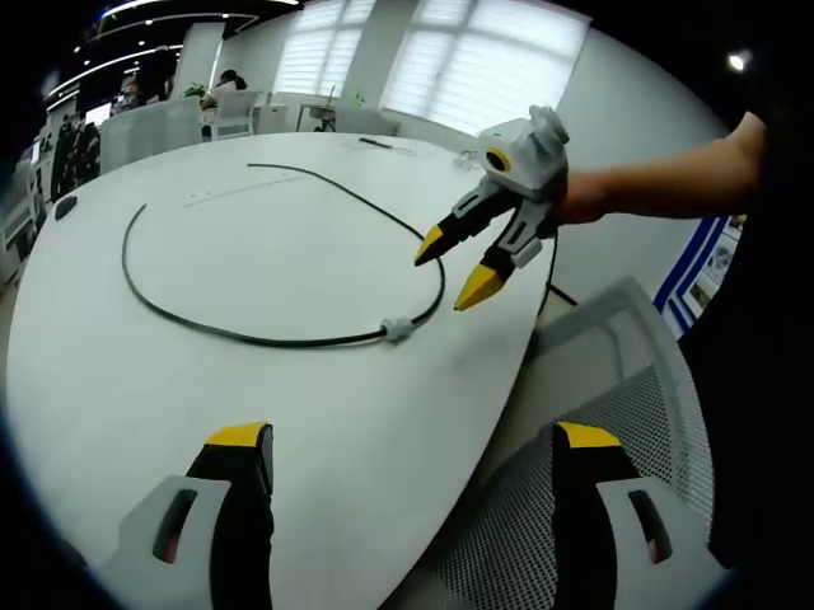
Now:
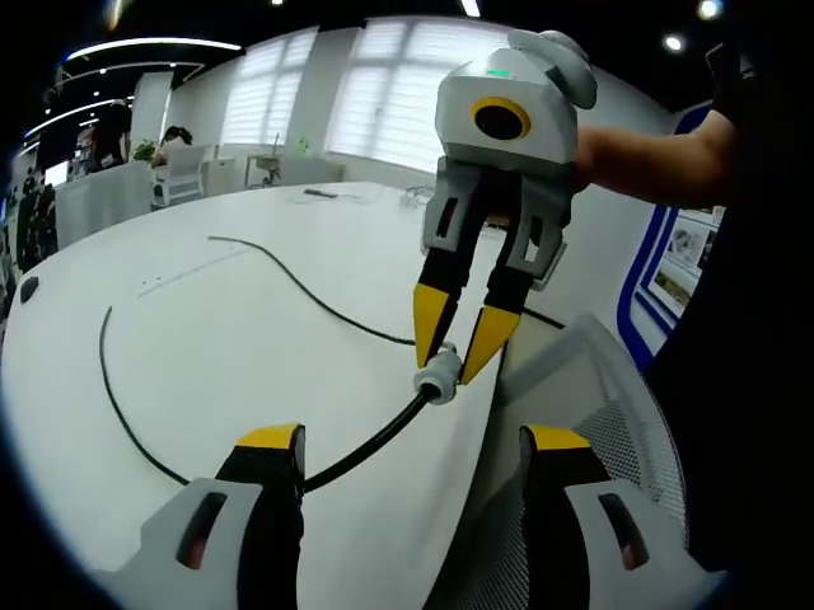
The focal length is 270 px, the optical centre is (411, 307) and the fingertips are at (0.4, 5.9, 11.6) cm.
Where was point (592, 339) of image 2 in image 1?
[633, 301]
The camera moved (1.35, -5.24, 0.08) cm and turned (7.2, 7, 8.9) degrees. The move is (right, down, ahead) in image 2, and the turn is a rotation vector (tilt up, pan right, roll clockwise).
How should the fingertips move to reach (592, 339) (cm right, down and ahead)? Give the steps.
In image 1: (633, 301)
Lens distortion: too large to triangulate
Depth by eye: about 27.3 cm
Right of the camera: about 22.0 cm
Down from the camera: about 3.9 cm
From the fingertips = (right, down, depth) - fingertips = (22.0, 3.9, 27.3) - (0.4, 5.9, 11.6) = (21.6, -2.0, 15.7) cm
Would closing now pinch that exact spot? no
